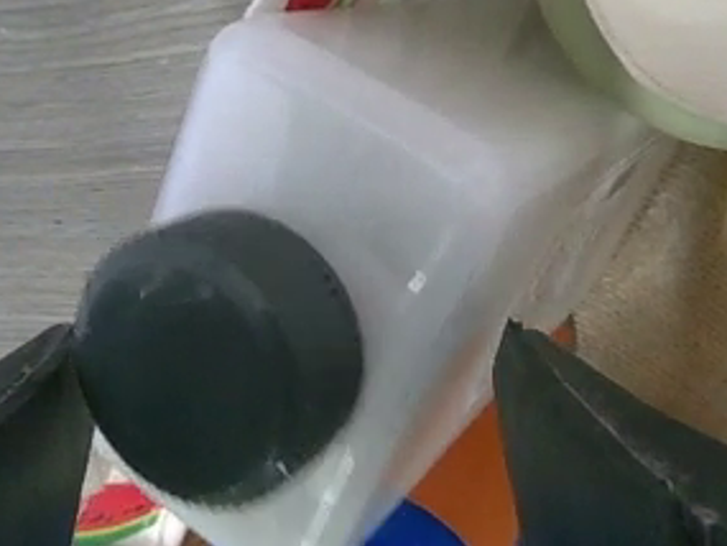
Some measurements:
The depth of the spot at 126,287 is 11.8 centimetres.
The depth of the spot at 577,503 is 11.1 centimetres.
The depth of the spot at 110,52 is 30.7 centimetres.
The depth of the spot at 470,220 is 11.6 centimetres.
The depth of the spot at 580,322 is 29.0 centimetres.
